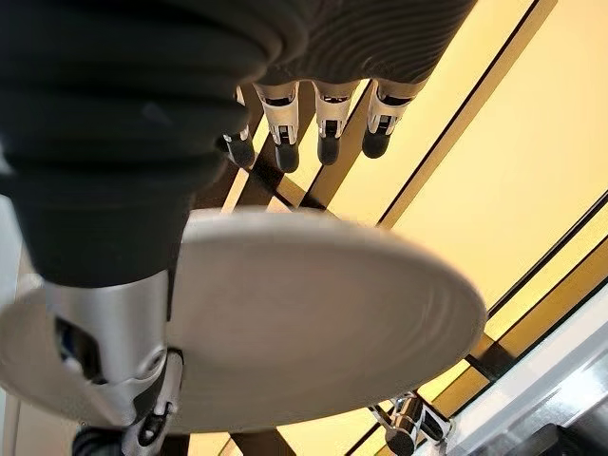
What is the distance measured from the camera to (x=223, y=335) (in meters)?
0.162

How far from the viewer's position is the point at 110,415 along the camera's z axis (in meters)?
0.083

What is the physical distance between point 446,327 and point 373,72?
13.6cm

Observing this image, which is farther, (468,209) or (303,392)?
(468,209)

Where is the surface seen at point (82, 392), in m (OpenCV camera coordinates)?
(-0.110, 0.079, 0.158)

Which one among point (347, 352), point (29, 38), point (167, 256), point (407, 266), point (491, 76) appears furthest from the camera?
point (491, 76)

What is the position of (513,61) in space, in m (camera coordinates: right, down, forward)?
(0.405, -0.328, 0.539)

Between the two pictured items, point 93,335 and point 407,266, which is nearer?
point 93,335

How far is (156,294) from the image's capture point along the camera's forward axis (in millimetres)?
68

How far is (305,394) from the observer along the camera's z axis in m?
0.211

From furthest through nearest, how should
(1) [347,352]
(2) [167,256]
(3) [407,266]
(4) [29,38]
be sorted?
(1) [347,352] → (3) [407,266] → (2) [167,256] → (4) [29,38]

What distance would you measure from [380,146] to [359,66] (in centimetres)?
7.9

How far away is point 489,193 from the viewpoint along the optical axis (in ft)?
1.952

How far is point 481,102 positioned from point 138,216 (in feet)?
2.320

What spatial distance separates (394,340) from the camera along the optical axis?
176 mm

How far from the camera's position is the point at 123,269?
59mm

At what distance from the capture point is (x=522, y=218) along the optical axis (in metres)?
0.566

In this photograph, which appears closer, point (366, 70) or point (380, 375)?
point (366, 70)

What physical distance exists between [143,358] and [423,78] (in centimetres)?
11.7

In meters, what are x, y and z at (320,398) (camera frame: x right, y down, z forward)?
(0.022, 0.111, 0.214)

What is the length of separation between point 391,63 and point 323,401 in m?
0.209

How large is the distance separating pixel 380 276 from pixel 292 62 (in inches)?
3.70

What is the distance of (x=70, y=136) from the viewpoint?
0.044 meters
